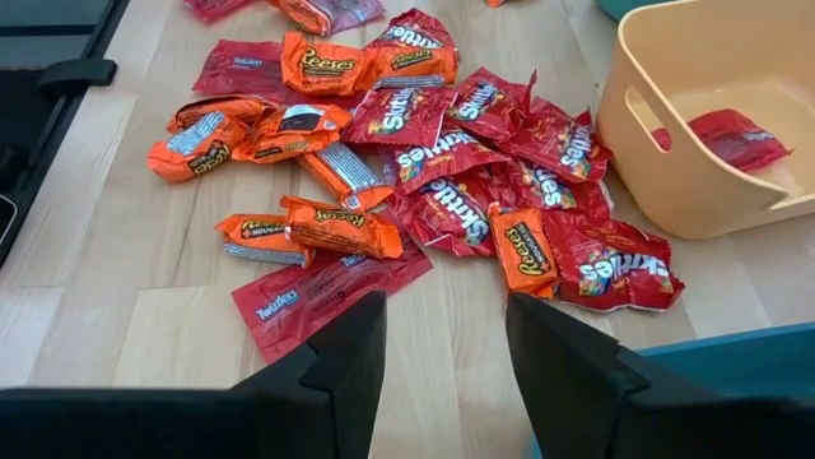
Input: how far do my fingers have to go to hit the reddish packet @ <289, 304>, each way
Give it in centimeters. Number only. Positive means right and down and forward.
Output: [-8.0, 6.7, 11.2]
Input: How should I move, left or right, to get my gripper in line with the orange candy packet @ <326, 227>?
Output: left
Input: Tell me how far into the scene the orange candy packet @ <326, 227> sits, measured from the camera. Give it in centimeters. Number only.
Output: 23.9
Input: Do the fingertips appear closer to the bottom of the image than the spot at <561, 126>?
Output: yes
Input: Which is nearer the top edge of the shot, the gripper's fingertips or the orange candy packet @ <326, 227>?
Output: the orange candy packet @ <326, 227>
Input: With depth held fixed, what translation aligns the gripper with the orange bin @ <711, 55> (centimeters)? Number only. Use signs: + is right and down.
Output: [21.0, -7.1]
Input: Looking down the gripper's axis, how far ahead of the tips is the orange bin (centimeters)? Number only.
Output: 23.2
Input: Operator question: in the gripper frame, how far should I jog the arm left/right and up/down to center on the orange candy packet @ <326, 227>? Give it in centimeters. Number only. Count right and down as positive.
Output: [-5.9, 2.6]
